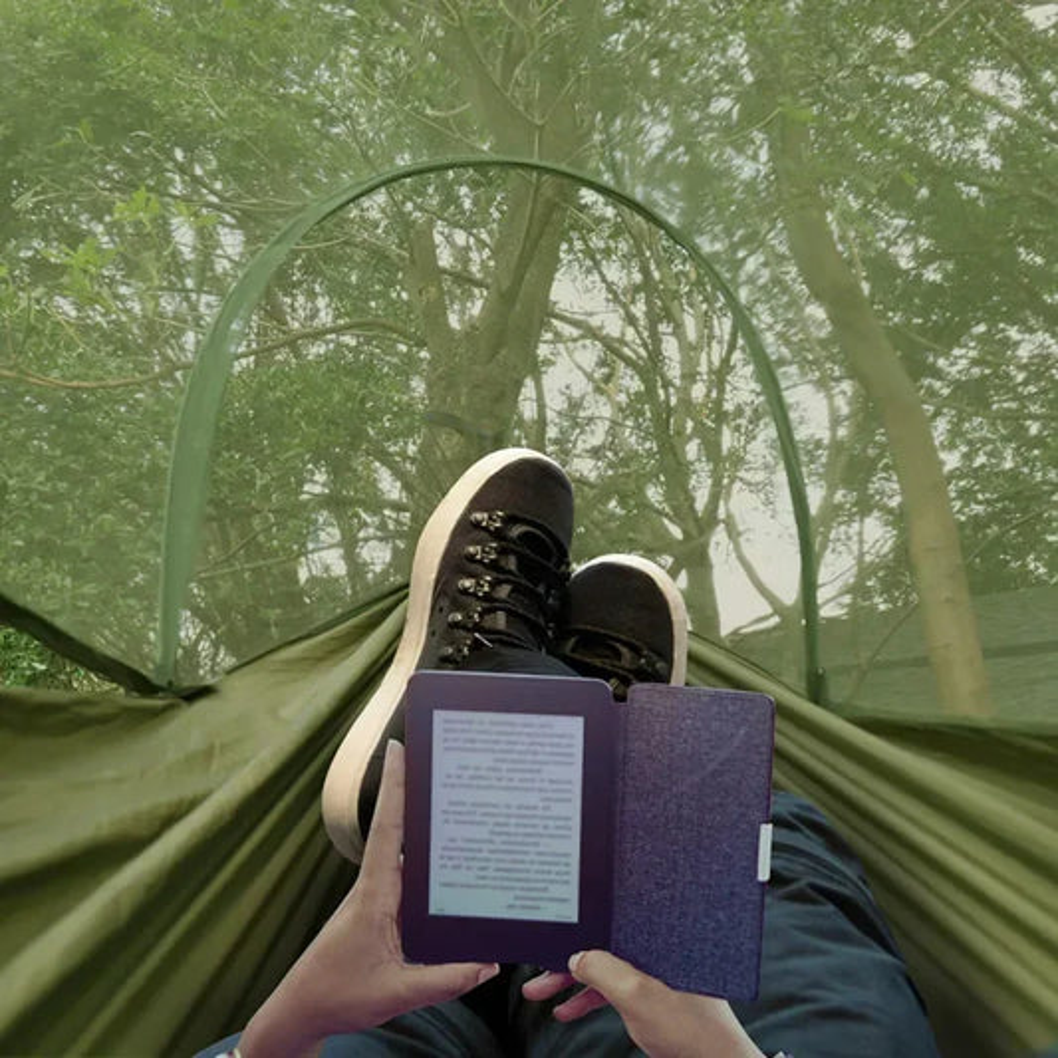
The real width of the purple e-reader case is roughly 19.7 centimeters.
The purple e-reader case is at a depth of 87.0 centimeters.
